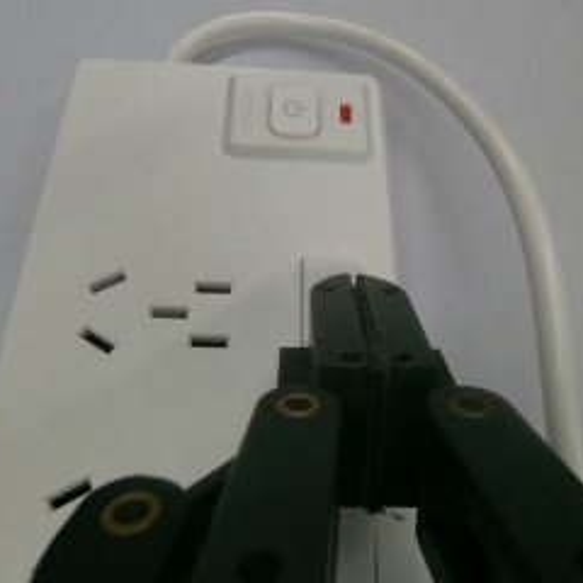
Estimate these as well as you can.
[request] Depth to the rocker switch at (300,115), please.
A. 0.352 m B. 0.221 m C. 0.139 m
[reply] C
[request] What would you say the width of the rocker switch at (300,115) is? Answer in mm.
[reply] 13 mm.
